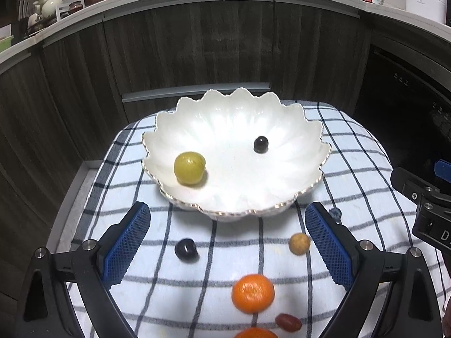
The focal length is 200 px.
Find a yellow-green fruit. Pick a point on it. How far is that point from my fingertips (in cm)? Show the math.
Where the fingertips would meet: pixel (227, 200), depth ≈ 13.1 cm
Yellow-green fruit: pixel (189, 167), depth ≈ 27.0 cm
Ahead = object depth - fingertip depth = 27.0 - 13.1 = 13.9 cm
Right of the fingertips ≈ -5.2 cm
Down from the fingertips ≈ -0.8 cm
Distance = √(ahead² + right² + down²) = √(13.9² + (-5.2)² + (-0.8)²) = 14.9 cm
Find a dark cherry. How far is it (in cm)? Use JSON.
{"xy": [260, 143], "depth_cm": 33.6}
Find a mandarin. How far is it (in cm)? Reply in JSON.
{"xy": [252, 292], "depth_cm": 15.3}
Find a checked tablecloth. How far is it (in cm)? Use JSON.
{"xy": [354, 154], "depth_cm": 33.6}
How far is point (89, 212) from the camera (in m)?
0.248
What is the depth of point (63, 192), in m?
0.722
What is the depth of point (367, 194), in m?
0.263
